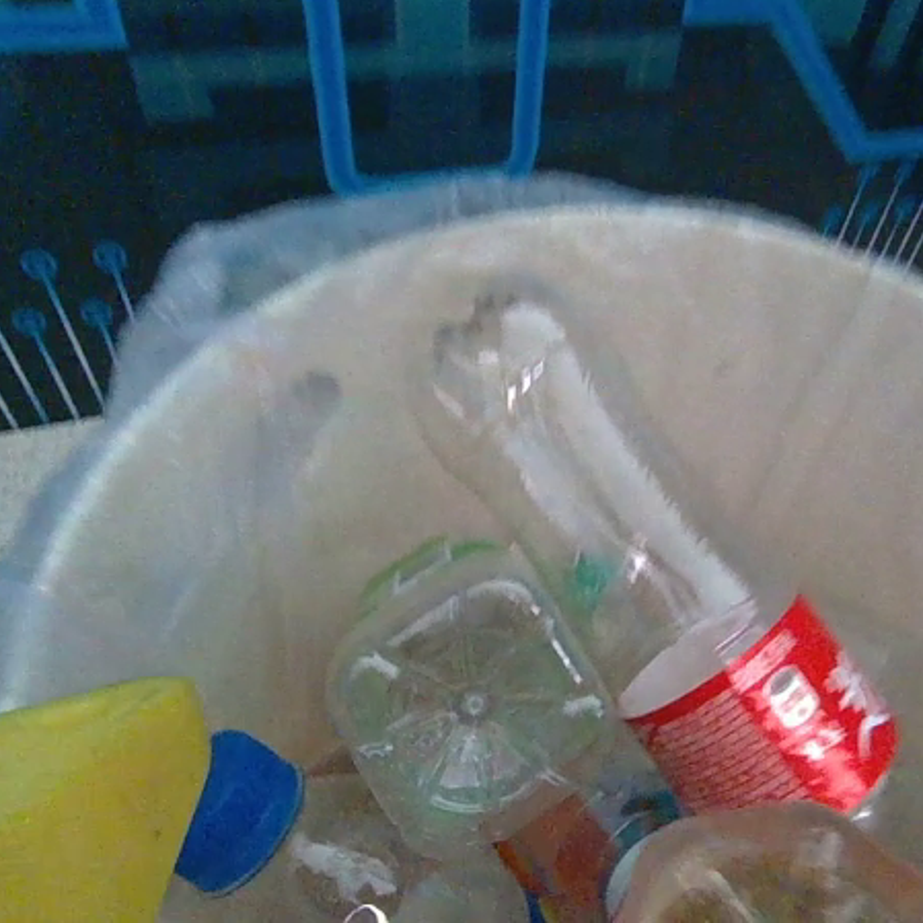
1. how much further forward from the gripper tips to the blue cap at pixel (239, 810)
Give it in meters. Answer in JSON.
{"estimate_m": 0.053}
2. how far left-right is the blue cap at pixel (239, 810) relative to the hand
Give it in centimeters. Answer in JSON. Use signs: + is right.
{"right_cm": -7.6}
